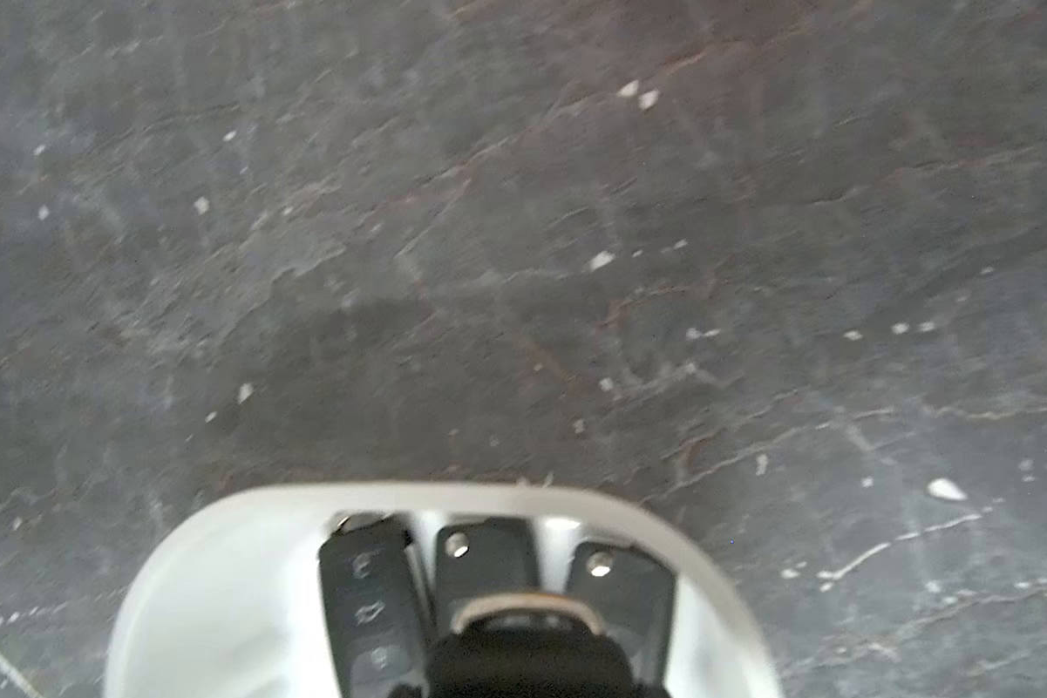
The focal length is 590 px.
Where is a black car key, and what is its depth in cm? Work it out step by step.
Pixel: (372, 610)
Opposite edges: (328, 636), (422, 621)
Apparent span = sqrt((422 - 328)^2 + (636 - 621)^2) = 95 px
Real span: about 3.2 cm
Distance = focal length * real span / apparent span = 590 * 3.2 / 95 = 19.9 cm
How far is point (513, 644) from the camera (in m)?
0.089
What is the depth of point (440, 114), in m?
0.205
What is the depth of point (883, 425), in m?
0.178
